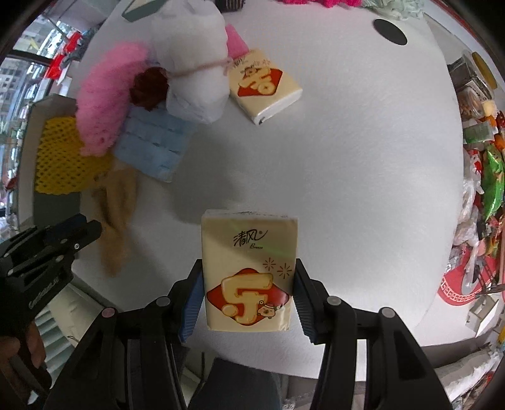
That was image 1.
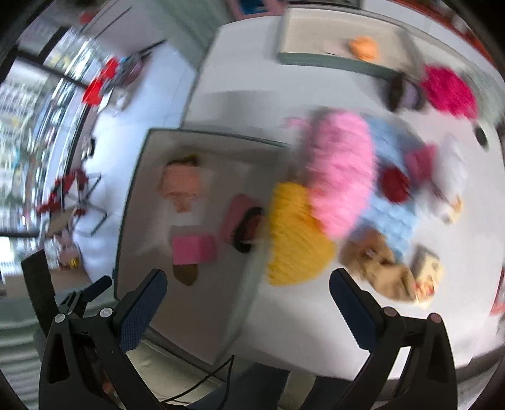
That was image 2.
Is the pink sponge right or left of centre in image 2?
right
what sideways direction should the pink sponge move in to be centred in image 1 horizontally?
right
